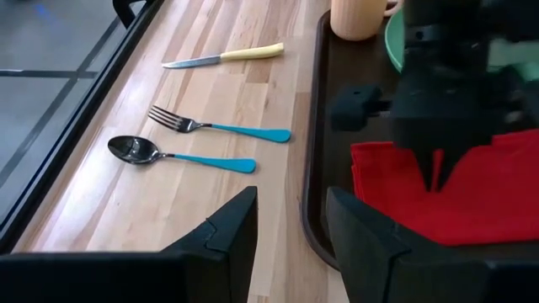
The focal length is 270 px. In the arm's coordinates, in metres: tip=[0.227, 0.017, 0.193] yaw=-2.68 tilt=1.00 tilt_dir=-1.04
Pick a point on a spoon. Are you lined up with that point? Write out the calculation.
Spoon: pixel (133, 150)
Going straight down, the gripper lands at: (306, 293)
Error right in the picture ≈ -0.214 m
Error up in the picture ≈ 0.170 m
Picture right, in the arm's axes = (cos(yaw), sin(yaw)) = (cos(-2.68), sin(-2.68)) = (-0.895, -0.445)
Picture up, in the arm's axes = (-sin(yaw), cos(yaw)) = (0.445, -0.895)
Move = error right × picture right + error up × picture up = -0.214 × (-0.895, -0.445) + 0.170 × (0.445, -0.895) = (0.267, -0.057) m
Goal = tip + move = (0.227, 0.017) + (0.267, -0.057) = (0.494, -0.040) m
Distance to move = √(0.267² + (-0.057)²) = 0.273 m
Lined up (within 0.02 m)? 0.273 ≥ 0.02, so no
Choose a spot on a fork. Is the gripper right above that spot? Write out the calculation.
Fork: pixel (182, 124)
Going straight down, the gripper lands at: (306, 293)
Error right in the picture ≈ -0.160 m
Error up in the picture ≈ 0.219 m
Picture right, in the arm's axes = (cos(yaw), sin(yaw)) = (cos(-2.68), sin(-2.68)) = (-0.895, -0.445)
Picture up, in the arm's axes = (-sin(yaw), cos(yaw)) = (0.445, -0.895)
Move = error right × picture right + error up × picture up = -0.160 × (-0.895, -0.445) + 0.219 × (0.445, -0.895) = (0.241, -0.125) m
Goal = tip + move = (0.227, 0.017) + (0.241, -0.125) = (0.468, -0.108) m
Distance to move = √(0.241² + (-0.125)²) = 0.271 m
Lined up (within 0.02 m)? 0.271 ≥ 0.02, so no
